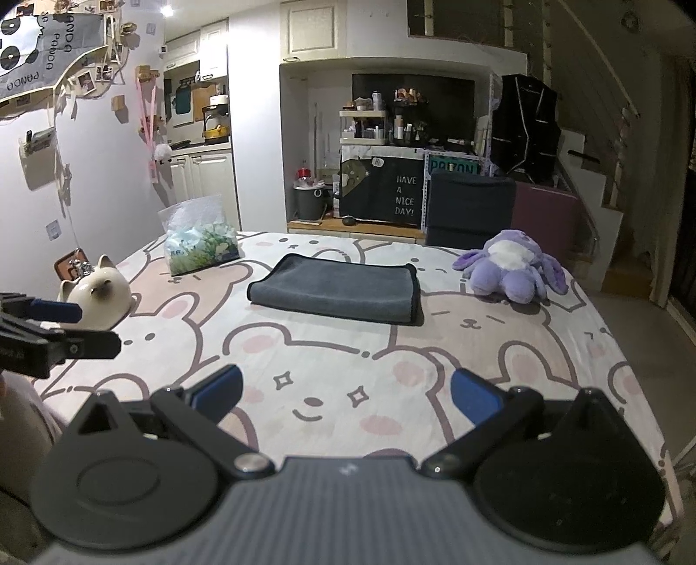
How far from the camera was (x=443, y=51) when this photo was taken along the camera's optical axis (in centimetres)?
152.8

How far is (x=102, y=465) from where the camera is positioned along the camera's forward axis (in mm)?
44

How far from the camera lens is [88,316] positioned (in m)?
0.447

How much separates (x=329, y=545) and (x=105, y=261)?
67.2 cm

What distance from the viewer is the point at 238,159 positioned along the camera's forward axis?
2248 millimetres

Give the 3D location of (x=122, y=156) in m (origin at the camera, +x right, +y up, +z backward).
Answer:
(-0.863, 0.535, -0.934)

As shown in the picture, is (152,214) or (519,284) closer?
(519,284)

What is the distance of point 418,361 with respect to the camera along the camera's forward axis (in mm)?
443

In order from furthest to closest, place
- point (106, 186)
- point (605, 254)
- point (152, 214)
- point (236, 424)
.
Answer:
point (605, 254)
point (152, 214)
point (106, 186)
point (236, 424)

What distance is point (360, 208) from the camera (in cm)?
234.3

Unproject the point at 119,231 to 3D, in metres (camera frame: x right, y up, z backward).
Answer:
(-0.873, 0.245, -1.001)

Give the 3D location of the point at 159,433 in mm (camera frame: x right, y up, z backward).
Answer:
(-56, -41, -78)

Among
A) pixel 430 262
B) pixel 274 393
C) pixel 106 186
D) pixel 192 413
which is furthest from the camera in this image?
pixel 106 186

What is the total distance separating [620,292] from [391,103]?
2.374m

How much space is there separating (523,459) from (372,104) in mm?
2375

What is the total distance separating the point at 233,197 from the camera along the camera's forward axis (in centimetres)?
244.2

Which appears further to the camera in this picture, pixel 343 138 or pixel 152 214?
pixel 343 138

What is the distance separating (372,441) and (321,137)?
8.554 ft

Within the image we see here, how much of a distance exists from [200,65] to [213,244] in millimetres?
2289

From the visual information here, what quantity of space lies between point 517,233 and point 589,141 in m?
1.832

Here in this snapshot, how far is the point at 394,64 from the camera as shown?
1.844 metres

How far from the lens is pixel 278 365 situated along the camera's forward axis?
1.437 feet
